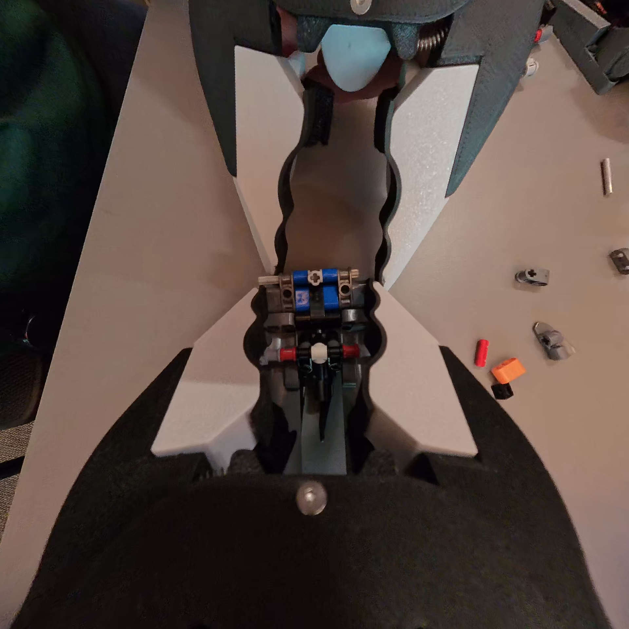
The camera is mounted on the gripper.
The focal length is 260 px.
How far back from the lens is the half-built lego model at (314, 340)? 147 millimeters
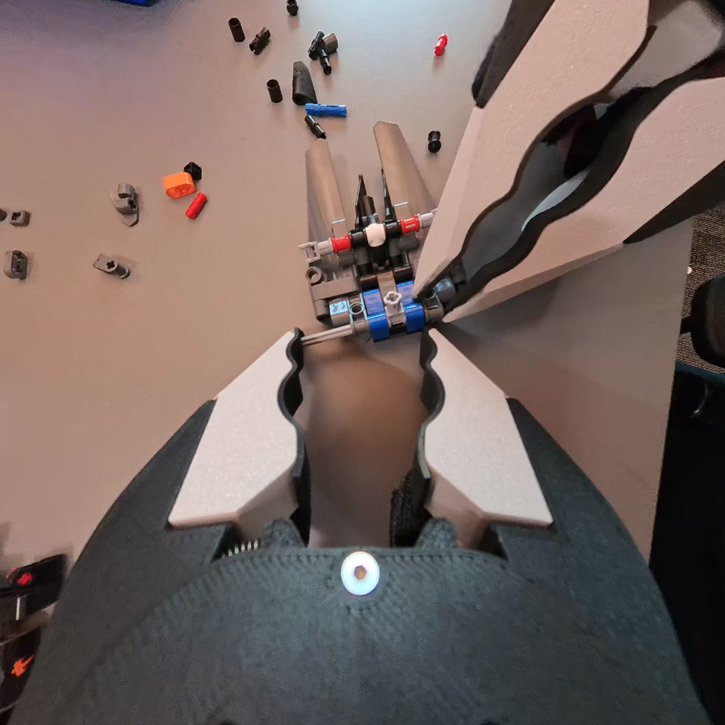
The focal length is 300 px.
How far back from the lens is the blue pin at (325, 110)? 176 millimeters
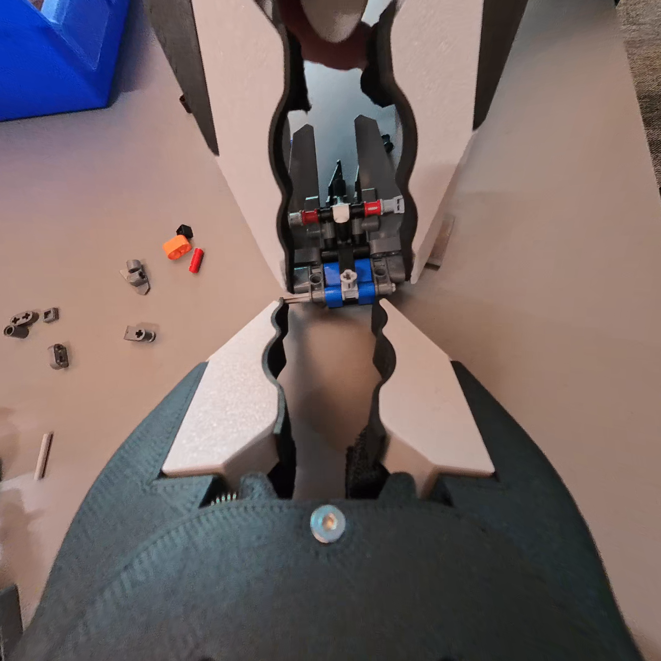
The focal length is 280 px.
How far back from the lens is the blue bin at (46, 54)? 173 millimeters
